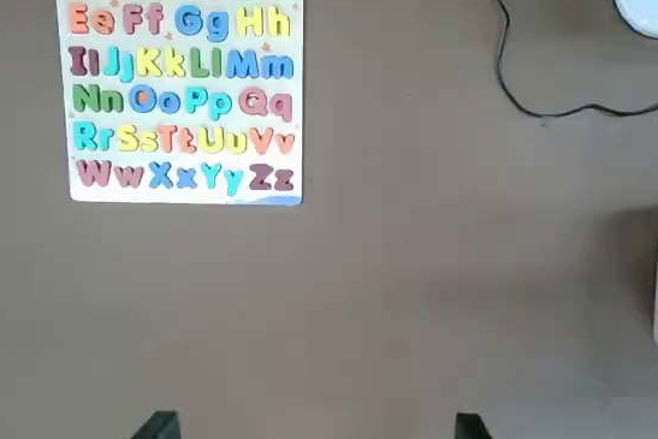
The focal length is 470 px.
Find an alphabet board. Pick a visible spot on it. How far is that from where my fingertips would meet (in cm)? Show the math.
Where the fingertips would meet: pixel (320, 420), depth ≈ 15.6 cm
Alphabet board: pixel (184, 88), depth ≈ 57.6 cm
Ahead = object depth - fingertip depth = 57.6 - 15.6 = 42.0 cm
Right of the fingertips ≈ -19.1 cm
Down from the fingertips ≈ -27.5 cm
Total distance = √(ahead² + right² + down²) = √(42.0² + (-19.1)² + (-27.5)²) = 53.7 cm
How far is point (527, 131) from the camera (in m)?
0.580
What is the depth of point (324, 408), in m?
0.654
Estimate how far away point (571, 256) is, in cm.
60.8
